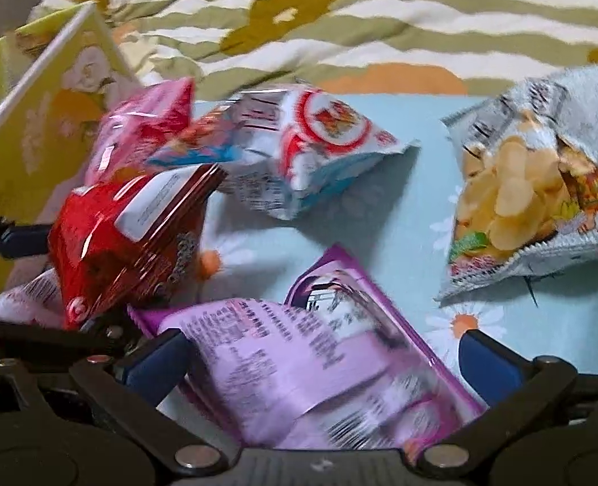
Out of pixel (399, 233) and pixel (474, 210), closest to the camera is pixel (474, 210).
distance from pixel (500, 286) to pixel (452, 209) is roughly 53 mm
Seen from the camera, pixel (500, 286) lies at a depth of 203 mm.
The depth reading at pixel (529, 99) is 172 mm.
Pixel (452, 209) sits 229 mm from the camera.
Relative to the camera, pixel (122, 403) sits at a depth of 73 mm.
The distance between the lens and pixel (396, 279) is 220 mm.
